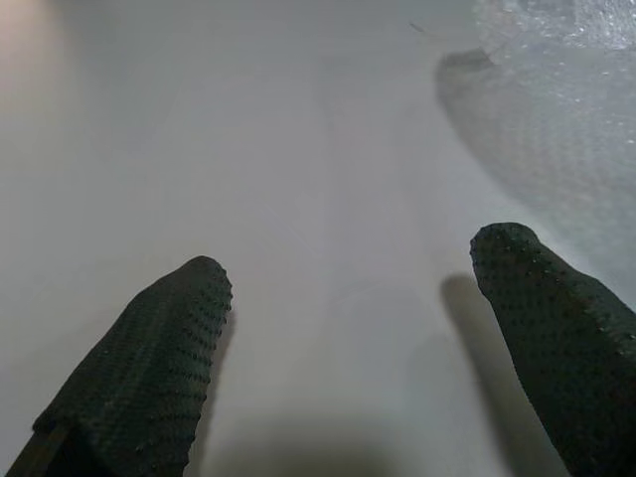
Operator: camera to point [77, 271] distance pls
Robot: Around 0.125 m.
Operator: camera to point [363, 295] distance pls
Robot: Around 0.117 m.
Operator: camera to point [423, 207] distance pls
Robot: Around 0.145 m.
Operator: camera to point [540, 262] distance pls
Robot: Around 0.077 m.
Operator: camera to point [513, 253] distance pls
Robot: Around 0.083 m.
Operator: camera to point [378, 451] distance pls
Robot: Around 0.088 m.
